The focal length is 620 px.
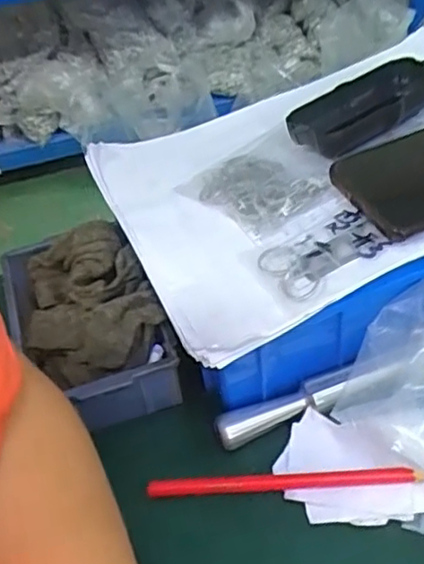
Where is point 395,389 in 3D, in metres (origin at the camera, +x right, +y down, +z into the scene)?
(0.113, 0.067, 0.376)

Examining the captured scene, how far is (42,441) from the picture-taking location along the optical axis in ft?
0.86

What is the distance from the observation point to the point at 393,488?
34.6 centimetres

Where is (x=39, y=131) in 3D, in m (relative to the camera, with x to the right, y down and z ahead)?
(-0.586, -0.515, 2.146)

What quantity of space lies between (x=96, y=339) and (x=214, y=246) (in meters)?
0.10

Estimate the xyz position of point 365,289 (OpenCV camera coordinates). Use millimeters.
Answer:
(84, 4, 337)

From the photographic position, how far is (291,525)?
0.34 meters

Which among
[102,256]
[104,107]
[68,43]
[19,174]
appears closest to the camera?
[102,256]

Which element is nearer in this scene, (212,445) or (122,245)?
(212,445)

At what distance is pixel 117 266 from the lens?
0.42m

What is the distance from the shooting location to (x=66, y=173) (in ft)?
7.17

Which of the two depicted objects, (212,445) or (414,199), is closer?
(212,445)

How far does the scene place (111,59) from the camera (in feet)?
7.46

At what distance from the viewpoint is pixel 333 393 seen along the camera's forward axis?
0.38 meters

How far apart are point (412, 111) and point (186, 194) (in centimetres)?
16.3

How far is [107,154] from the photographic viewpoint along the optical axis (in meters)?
0.45

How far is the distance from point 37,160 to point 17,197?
6.43 inches

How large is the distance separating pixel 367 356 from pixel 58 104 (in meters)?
2.02

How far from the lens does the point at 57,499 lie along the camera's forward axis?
0.24 meters

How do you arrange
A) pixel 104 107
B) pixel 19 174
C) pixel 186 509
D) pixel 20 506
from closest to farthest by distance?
1. pixel 20 506
2. pixel 186 509
3. pixel 104 107
4. pixel 19 174

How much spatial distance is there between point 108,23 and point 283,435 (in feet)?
7.21

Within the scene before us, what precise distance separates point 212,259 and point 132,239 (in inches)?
2.36
